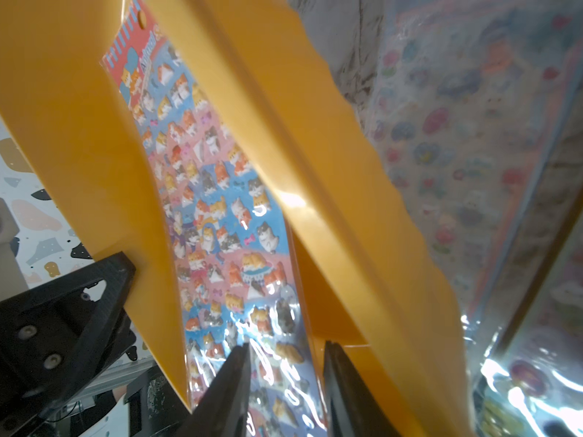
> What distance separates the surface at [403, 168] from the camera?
Looks like 147 mm.
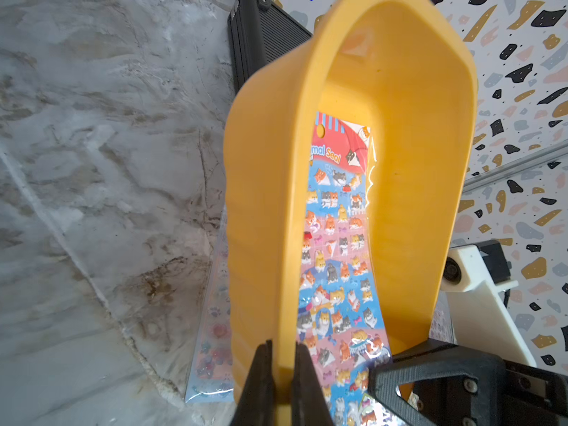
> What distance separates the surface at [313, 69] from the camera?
Looks like 64 mm.
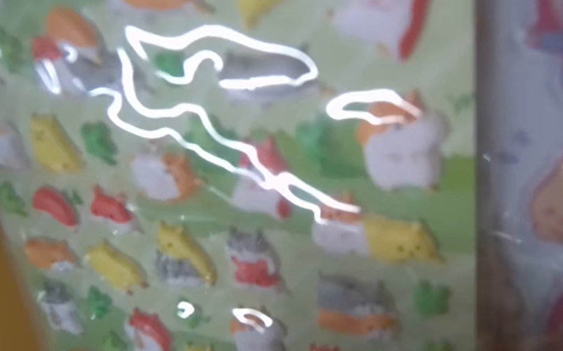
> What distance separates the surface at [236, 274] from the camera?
Looks like 85 mm.
